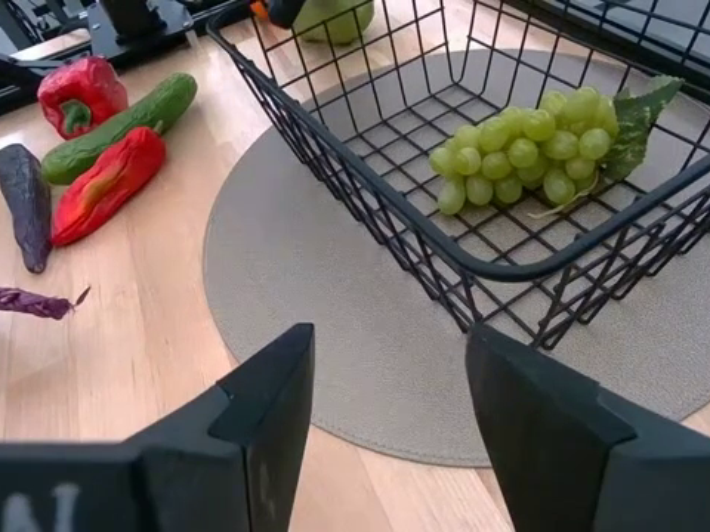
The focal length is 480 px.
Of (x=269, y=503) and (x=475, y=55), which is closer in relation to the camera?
(x=269, y=503)

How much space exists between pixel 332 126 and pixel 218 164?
0.103 metres

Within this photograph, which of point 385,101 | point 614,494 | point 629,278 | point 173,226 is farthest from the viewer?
point 385,101

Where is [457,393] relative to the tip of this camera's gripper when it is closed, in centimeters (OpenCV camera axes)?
(4.0, 4.4, 12.5)

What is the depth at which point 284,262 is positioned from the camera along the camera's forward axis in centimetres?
31.6

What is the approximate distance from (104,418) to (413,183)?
24.6 cm

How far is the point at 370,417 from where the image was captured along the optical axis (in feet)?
0.771

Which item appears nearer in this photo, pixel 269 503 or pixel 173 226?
pixel 269 503

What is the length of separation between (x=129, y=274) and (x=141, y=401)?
10.8 cm

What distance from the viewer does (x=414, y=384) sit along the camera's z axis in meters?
0.242

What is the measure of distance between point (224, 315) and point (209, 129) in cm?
22.9

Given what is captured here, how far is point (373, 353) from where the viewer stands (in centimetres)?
25.8

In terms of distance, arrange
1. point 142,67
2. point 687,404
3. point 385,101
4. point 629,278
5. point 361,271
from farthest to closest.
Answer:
point 142,67 → point 385,101 → point 361,271 → point 629,278 → point 687,404

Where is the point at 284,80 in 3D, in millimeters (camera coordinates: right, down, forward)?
(-71, -189, 483)

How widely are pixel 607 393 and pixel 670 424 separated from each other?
0.40 inches

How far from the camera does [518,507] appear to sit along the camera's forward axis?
0.263 ft

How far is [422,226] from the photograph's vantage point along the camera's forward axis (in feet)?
0.500

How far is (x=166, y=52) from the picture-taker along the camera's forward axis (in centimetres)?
59.2

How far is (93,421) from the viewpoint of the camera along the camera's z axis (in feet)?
0.871

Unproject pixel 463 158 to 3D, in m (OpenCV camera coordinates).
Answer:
(0.063, -0.063, 0.278)

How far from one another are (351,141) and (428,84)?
89mm

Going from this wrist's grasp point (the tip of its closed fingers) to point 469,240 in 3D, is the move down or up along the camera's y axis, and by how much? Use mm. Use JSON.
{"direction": "up", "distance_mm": 35}

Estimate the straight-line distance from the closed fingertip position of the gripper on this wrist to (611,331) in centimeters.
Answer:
17.5

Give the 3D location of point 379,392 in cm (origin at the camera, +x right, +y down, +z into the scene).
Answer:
(1.2, 6.4, 24.3)

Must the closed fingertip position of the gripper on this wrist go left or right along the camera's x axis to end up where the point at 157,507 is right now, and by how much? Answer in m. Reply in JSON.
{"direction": "left", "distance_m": 0.027}

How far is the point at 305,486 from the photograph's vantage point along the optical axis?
8.69 inches

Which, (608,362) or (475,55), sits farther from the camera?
(475,55)
